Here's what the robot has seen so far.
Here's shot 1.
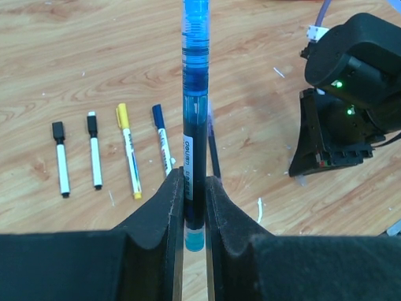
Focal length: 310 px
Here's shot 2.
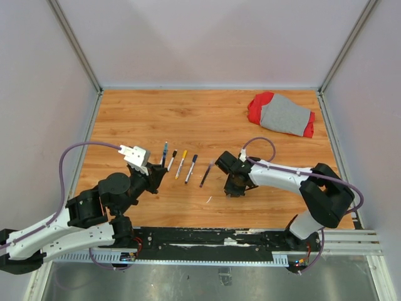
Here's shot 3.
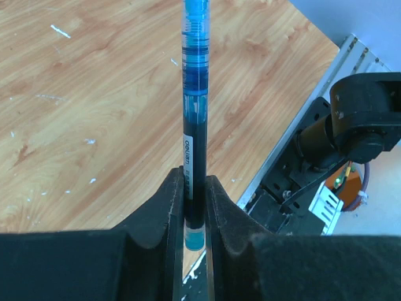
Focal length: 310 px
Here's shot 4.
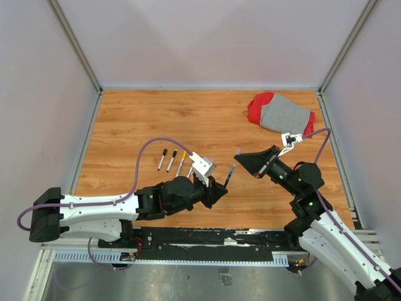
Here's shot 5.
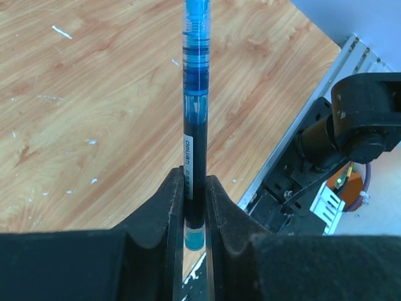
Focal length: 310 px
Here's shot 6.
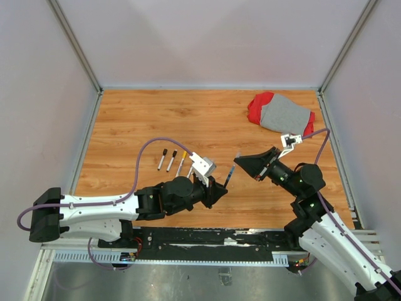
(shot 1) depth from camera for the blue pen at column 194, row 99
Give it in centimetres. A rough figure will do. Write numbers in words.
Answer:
eleven centimetres
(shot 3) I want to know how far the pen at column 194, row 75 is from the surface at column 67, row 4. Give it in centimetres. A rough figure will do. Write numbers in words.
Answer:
thirty-five centimetres
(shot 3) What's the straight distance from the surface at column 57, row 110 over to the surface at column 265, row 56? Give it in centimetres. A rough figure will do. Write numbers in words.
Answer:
thirty-two centimetres
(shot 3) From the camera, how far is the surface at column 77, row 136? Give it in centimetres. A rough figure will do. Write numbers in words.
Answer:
thirty-two centimetres
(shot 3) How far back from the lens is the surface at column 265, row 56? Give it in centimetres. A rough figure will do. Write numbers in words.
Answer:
forty-eight centimetres
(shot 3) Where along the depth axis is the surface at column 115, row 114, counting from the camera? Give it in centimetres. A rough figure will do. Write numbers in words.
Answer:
thirty-five centimetres
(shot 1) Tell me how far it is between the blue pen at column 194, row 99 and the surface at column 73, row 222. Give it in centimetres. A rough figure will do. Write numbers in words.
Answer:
thirty-two centimetres
